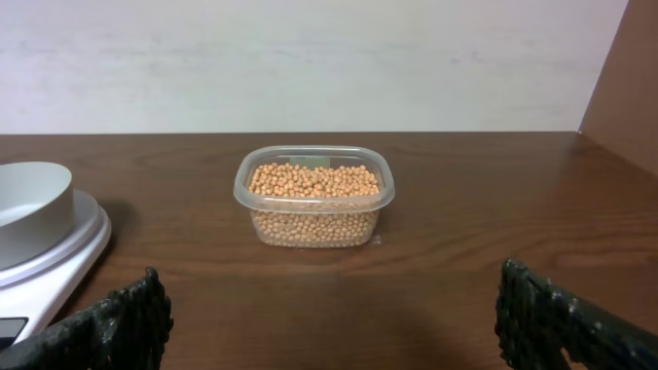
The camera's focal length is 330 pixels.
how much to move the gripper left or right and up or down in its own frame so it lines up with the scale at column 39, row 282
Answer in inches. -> 9.5 in left, 4.7 in down
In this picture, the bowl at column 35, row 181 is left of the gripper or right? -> left
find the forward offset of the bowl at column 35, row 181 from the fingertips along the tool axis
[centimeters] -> 22.4 cm
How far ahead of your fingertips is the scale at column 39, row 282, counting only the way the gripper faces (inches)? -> 5.7 in
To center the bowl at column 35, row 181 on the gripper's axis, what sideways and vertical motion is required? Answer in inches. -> 11.4 in left, 2.5 in down
